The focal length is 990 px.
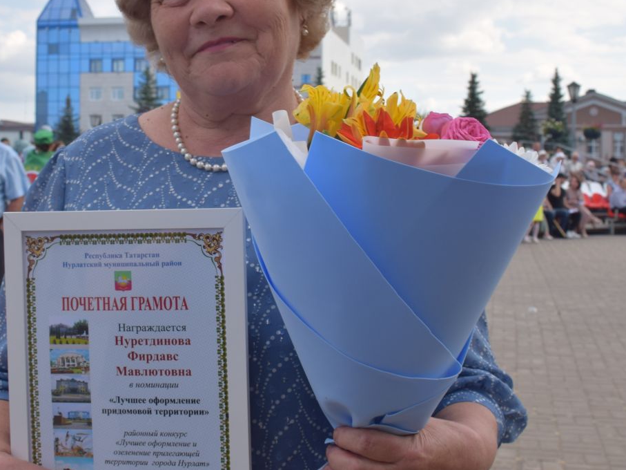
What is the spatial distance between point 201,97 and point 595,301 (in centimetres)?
1187

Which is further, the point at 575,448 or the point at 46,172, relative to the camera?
the point at 575,448

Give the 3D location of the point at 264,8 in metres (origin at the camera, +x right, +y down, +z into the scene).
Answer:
(-0.09, -0.40, 1.73)

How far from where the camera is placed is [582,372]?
8.71 m

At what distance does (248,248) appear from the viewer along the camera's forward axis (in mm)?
1634

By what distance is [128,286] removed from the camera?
148 centimetres

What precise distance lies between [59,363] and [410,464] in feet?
1.82

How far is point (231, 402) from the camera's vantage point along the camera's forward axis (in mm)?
1490

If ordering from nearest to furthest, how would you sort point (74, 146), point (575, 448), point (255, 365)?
point (255, 365) → point (74, 146) → point (575, 448)

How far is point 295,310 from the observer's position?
1278 mm

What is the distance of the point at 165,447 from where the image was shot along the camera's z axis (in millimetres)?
1518

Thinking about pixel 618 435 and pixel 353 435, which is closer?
pixel 353 435

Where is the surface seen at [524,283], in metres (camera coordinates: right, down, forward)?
(3.11, 0.70, 14.88)

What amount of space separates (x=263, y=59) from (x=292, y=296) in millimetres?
620

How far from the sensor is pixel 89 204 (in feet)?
5.99

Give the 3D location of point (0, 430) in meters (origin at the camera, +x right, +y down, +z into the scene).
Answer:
(-0.51, 0.32, 1.62)

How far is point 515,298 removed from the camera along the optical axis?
13.1 metres

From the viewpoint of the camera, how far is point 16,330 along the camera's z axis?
1.53 meters

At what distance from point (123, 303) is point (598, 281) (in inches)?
567

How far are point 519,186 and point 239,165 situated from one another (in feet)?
1.12

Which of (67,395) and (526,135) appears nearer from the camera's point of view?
(67,395)

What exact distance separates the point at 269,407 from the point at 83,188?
56 centimetres

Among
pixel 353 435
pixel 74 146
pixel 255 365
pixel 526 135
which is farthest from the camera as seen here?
pixel 526 135
